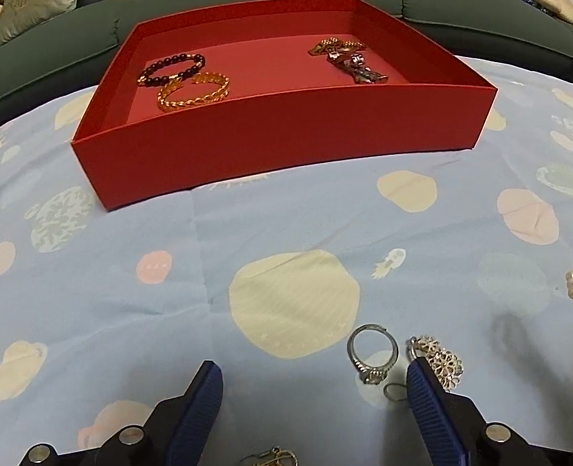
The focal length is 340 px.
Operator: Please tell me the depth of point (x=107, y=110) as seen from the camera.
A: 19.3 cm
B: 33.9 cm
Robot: A: 19.3 cm
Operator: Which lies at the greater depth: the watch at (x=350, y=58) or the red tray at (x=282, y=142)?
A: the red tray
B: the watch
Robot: B: the watch
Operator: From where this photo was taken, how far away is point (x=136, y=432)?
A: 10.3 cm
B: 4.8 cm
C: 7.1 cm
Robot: C: 7.1 cm
